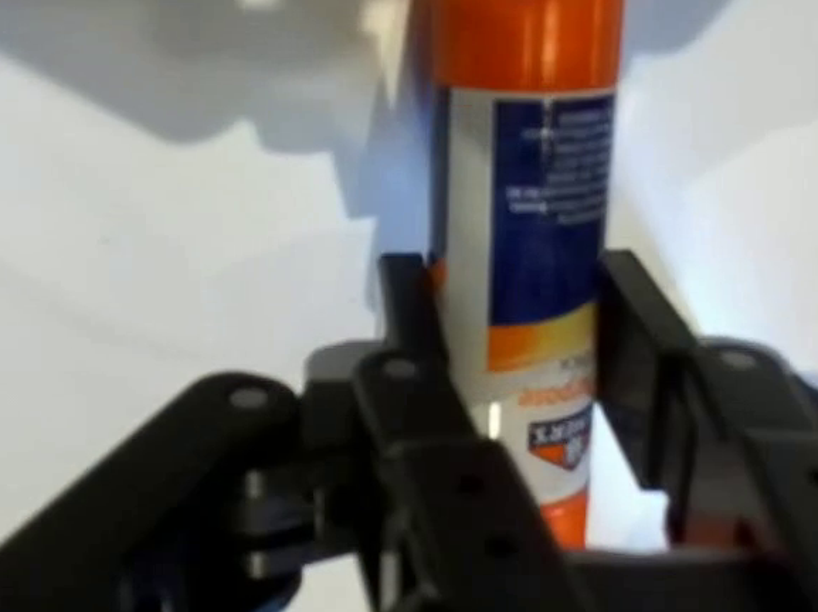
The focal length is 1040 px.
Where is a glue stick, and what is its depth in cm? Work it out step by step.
Pixel: (540, 173)
Edges: (430, 251), (598, 258)
Span in pixels = sqrt((598 - 430)^2 + (258 - 251)^2) = 168 px
True span ≈ 2.5 cm
Distance = focal length * true span / span in pixels = 1040 * 2.5 / 168 = 15.5 cm
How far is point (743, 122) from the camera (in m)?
0.20
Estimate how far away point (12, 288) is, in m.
0.18
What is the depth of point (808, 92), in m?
0.20
